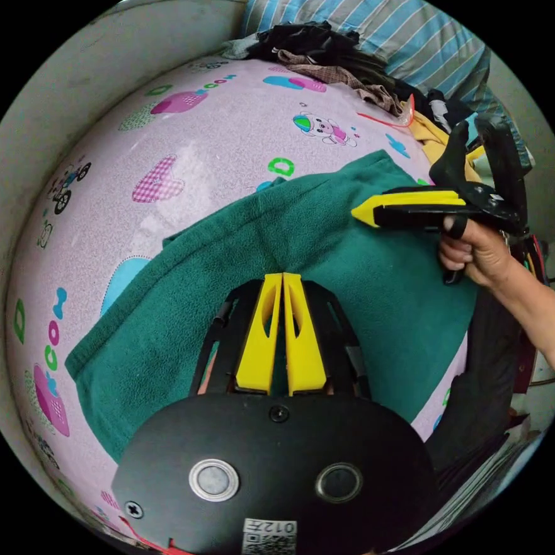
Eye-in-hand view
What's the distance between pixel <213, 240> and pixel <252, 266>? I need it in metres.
Estimated: 0.045 m.
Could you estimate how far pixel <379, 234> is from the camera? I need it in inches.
About 7.8 in.
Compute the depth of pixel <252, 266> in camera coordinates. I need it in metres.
0.167 m.
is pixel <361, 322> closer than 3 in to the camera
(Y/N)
N.
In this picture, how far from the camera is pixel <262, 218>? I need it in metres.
Depth: 0.175 m.
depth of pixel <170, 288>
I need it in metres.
That's 0.149 m.
